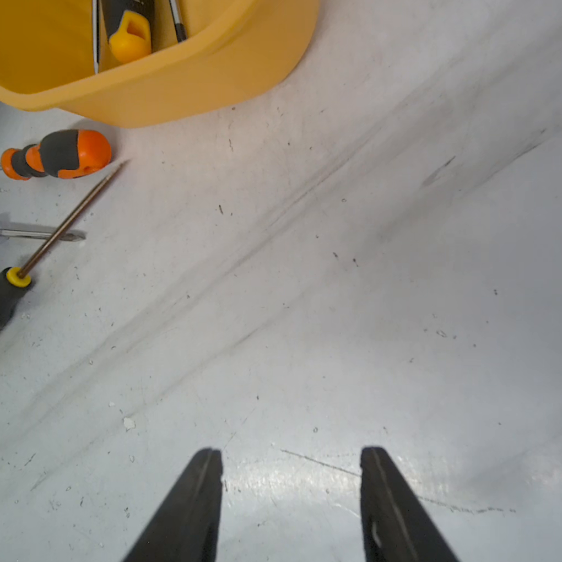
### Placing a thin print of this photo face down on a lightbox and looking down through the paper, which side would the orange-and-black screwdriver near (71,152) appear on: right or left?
right

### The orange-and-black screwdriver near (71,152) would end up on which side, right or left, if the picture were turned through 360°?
left

